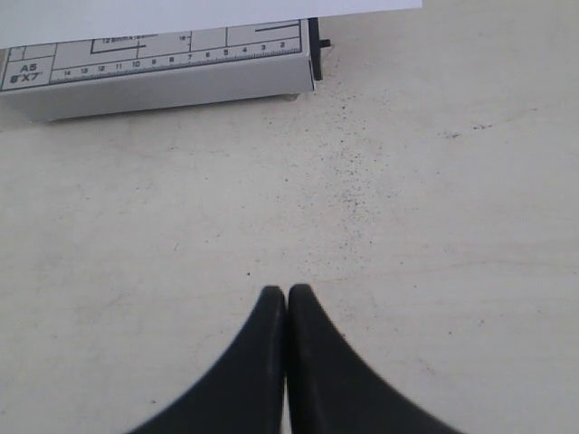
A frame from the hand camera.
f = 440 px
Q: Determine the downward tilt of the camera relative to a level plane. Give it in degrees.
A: 70 degrees
